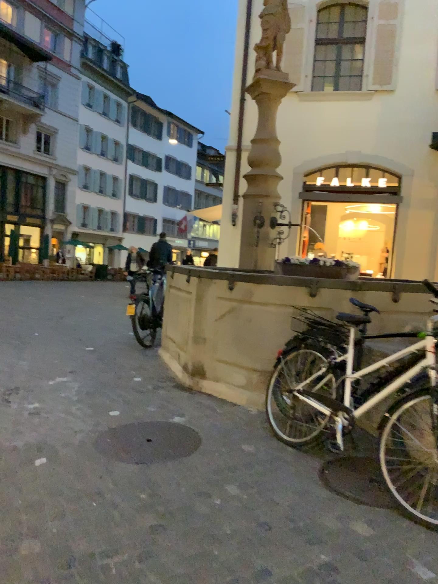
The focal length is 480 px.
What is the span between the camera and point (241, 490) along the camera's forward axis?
2.61 m

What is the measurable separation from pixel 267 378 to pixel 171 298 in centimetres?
135

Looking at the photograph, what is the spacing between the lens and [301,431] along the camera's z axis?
3.30m

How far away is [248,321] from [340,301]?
771 millimetres

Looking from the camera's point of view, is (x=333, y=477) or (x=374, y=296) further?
(x=374, y=296)

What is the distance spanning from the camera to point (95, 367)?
4.99 meters

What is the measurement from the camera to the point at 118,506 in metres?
2.41

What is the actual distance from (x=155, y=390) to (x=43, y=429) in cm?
116

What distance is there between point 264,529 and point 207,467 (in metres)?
0.66

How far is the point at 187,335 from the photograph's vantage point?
454cm

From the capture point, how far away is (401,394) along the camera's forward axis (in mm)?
2803

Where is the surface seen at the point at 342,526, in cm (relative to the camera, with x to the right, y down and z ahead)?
(59, 114, 230)

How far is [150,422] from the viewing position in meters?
3.55

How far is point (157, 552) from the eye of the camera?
2.07 metres

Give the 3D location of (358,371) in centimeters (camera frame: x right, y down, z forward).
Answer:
(86, 53, 299)

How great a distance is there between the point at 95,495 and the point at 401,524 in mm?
1531

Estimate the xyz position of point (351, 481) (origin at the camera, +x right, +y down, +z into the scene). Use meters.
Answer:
(0.75, 1.10, 2.73)

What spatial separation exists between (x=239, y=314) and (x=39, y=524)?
2.33m

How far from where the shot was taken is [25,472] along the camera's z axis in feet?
9.04
